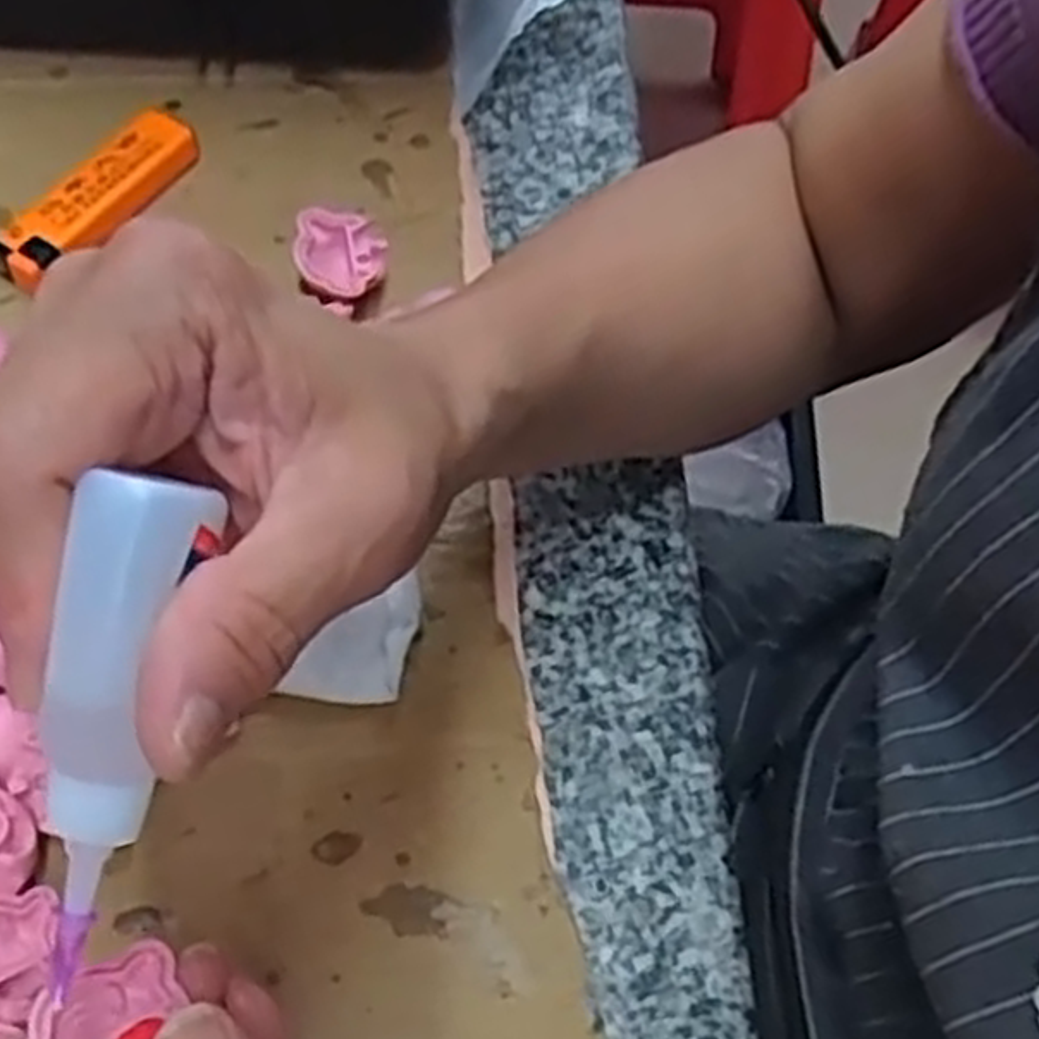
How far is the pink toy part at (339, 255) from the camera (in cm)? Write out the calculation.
Edges: (339, 210), (339, 314)
Actual span ≈ 3.3 cm
Span in pixels = 314 - 210 = 104 px
Focal length ≈ 1300 px
Distance from the camera = focal length × actual span / span in pixels = 1300 × 3.3 / 104 = 41.2 cm
